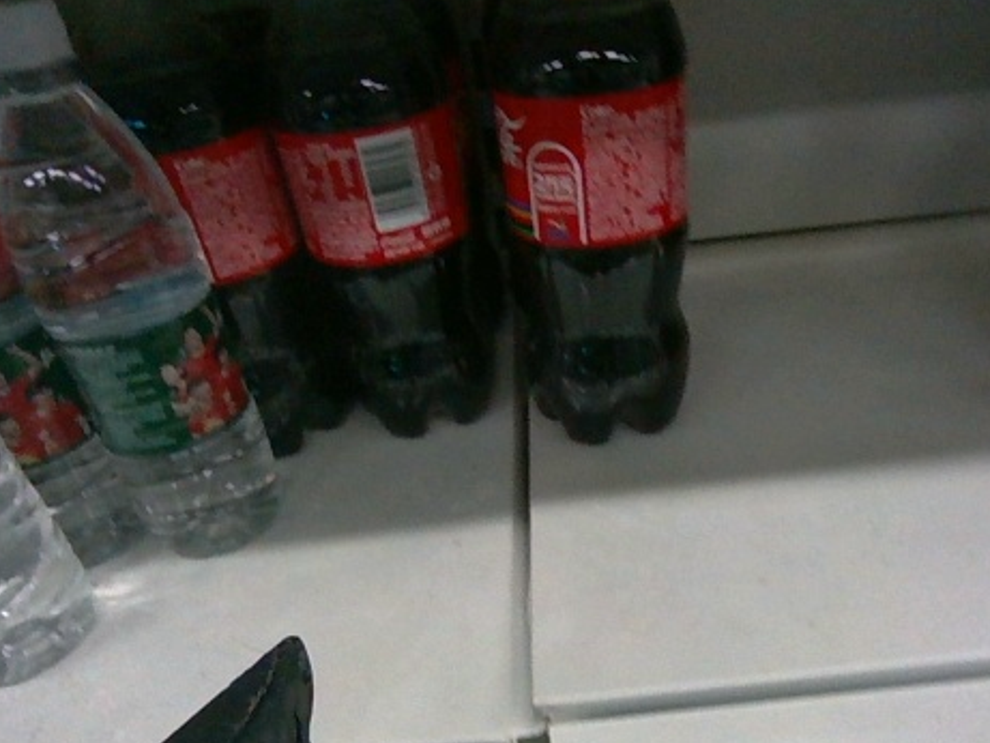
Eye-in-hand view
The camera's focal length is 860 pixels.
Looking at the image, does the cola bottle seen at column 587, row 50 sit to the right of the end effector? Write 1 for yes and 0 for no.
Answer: 0
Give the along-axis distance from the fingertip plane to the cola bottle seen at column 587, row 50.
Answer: 10.9 in.
